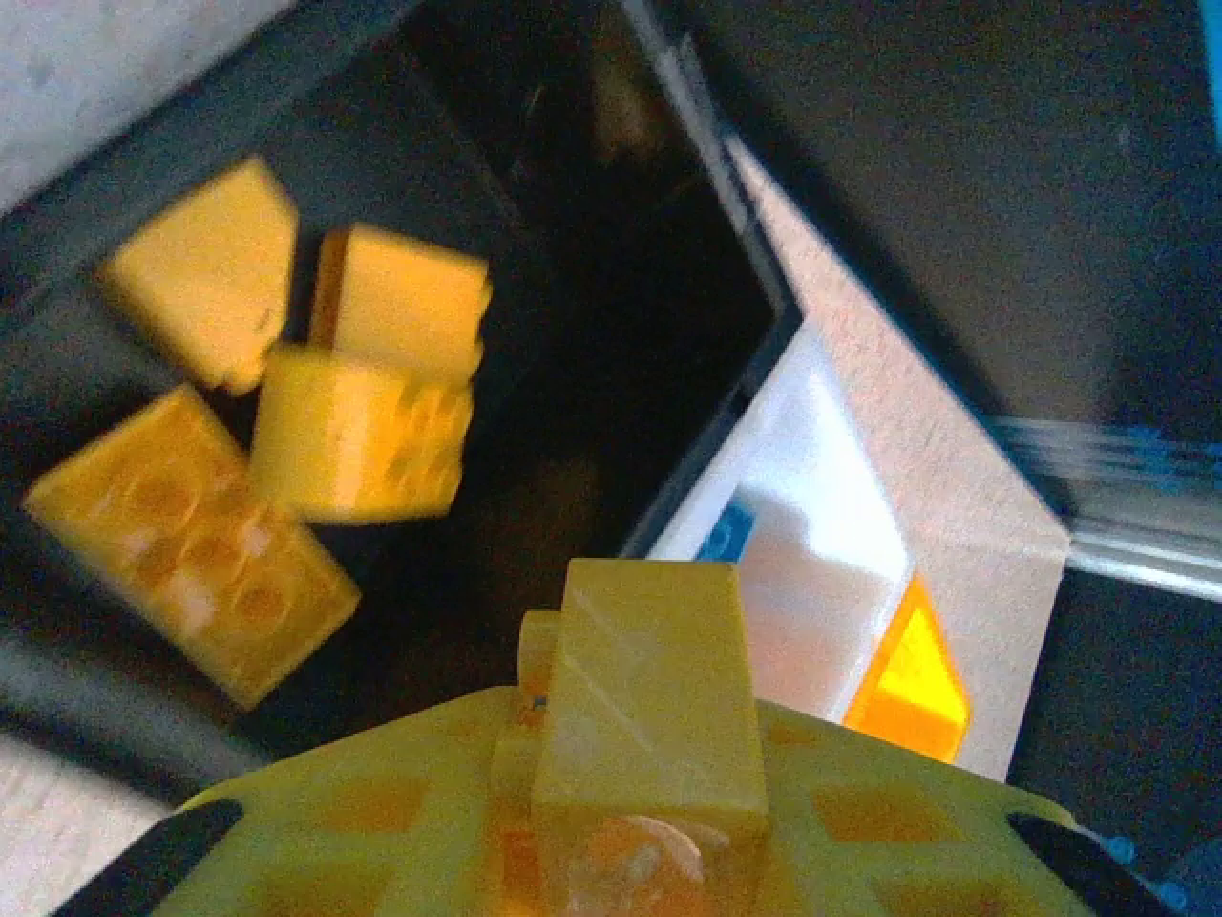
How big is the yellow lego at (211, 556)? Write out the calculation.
True size ≈ 6.3 cm
Edge pixels: (100, 440), (306, 655)
Size in the image = √((306 − 100)² + (655 − 440)²) = 298 px
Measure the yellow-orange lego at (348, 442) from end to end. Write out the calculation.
True size ≈ 4.9 cm
Edge pixels: (256, 421), (460, 469)
Size in the image = √((460 − 256)² + (469 − 421)²) = 210 px
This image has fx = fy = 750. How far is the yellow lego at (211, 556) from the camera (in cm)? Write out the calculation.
Distance from the camera = focal length × true size ÷ size in the image = 750 × 6.3 ÷ 298 = 15.9 cm
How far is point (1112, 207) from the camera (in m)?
0.266
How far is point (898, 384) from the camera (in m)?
0.407
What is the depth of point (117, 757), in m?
0.130
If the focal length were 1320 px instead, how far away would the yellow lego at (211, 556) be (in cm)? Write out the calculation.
Distance from the camera = focal length × true size ÷ size in the image = 1320 × 6.3 ÷ 298 = 27.9 cm
